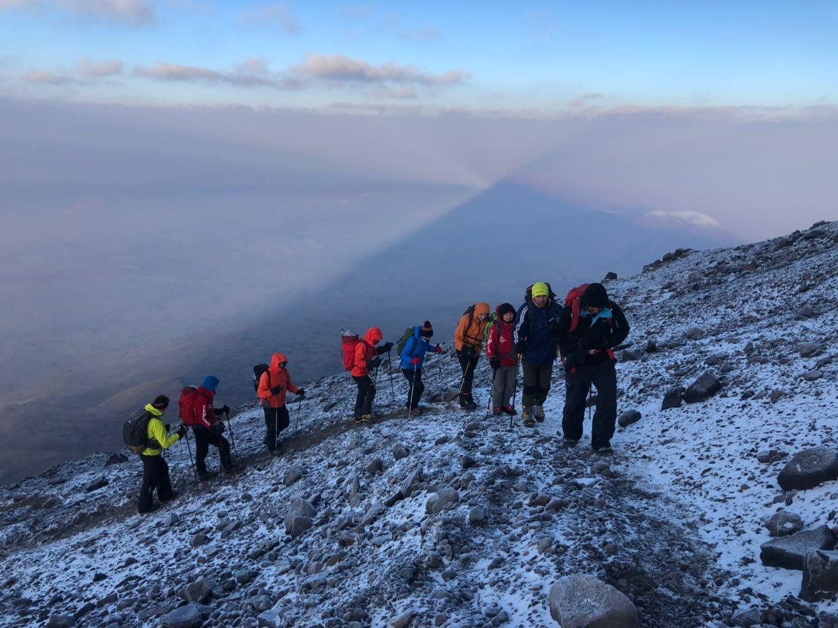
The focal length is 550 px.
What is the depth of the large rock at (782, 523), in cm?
575.4
